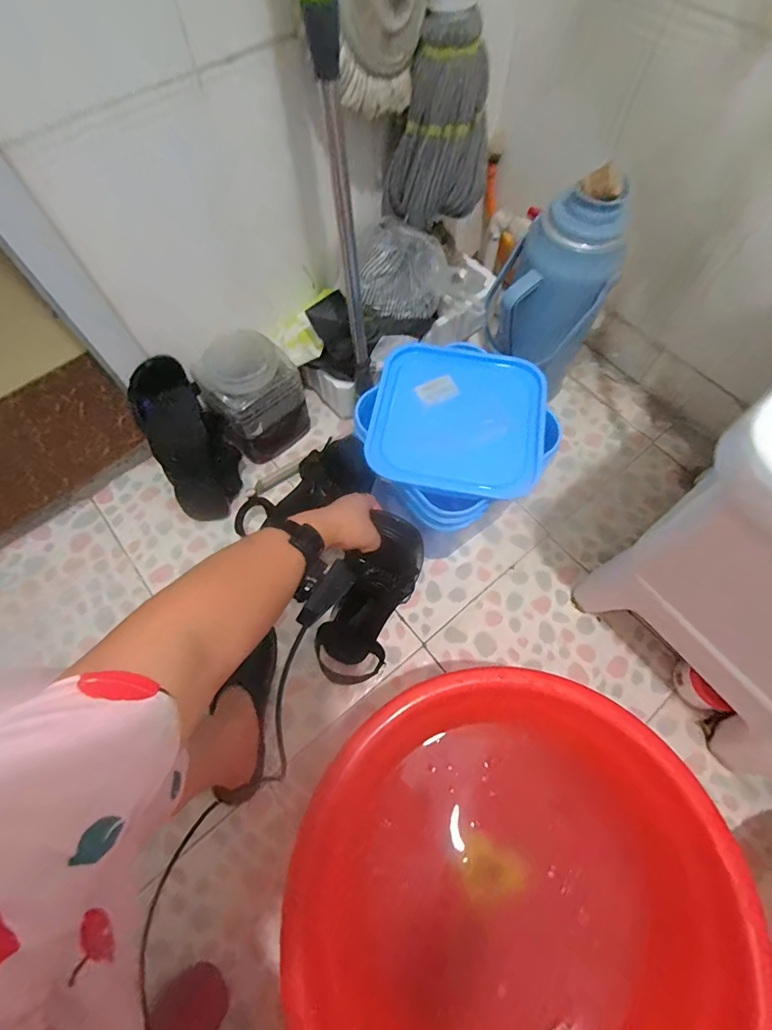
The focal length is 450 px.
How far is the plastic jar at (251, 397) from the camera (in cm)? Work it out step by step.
Opposite edges: (217, 338), (290, 448)
True span: about 23.9 cm
Apparent span = sqrt((290 - 217)^2 + (448 - 338)^2) = 132 px
Depth = focal length * true span / apparent span = 450 * 23.9 / 132 = 81.5 cm
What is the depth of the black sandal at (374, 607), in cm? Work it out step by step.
Opposite edges: (402, 519), (333, 683)
True span: about 24.3 cm
Apparent span = sqrt((402 - 333)^2 + (683 - 519)^2) = 178 px
Depth = focal length * true span / apparent span = 450 * 24.3 / 178 = 61.4 cm
